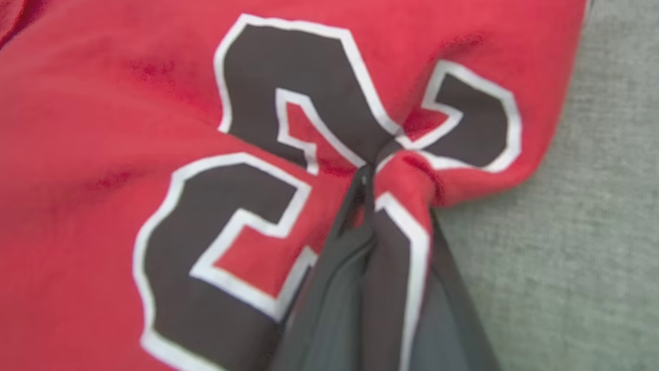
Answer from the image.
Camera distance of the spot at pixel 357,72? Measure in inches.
About 3.4 in.
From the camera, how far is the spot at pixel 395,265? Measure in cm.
Its depth is about 7.1 cm.
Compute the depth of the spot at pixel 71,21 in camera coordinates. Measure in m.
It's 0.129 m away.
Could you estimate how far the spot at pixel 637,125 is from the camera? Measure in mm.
Somewhere near 80 mm.
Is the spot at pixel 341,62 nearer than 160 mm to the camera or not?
yes
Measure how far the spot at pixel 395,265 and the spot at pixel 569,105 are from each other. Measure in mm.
Close to 59 mm.
